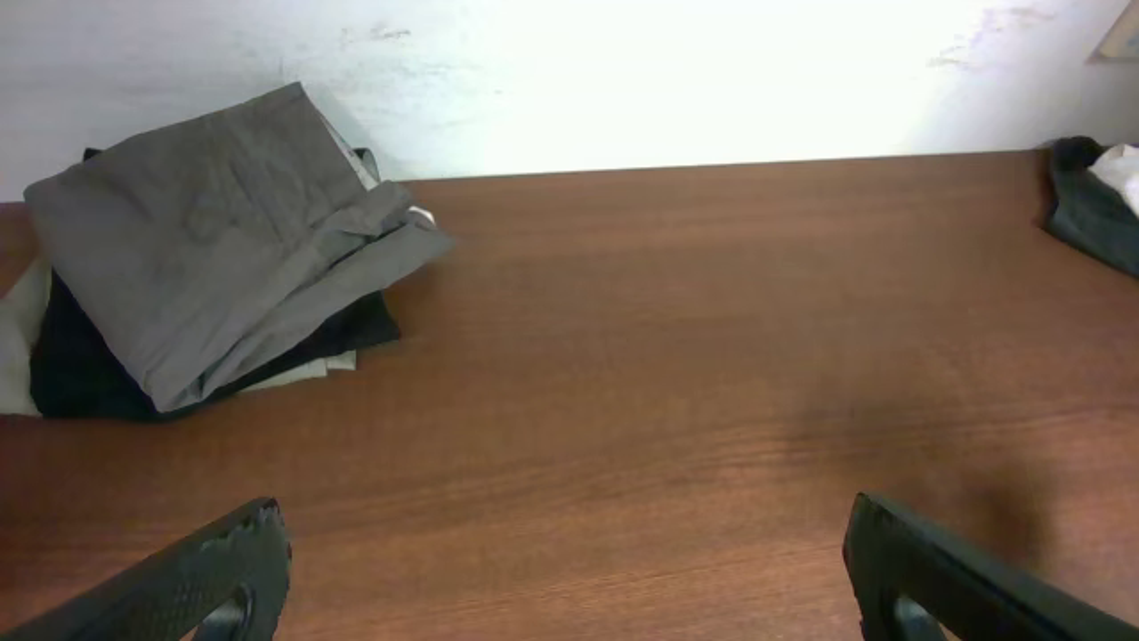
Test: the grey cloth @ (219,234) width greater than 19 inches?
no
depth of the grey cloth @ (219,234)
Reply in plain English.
The z-distance from the camera to the grey cloth @ (219,234) is 497 millimeters.
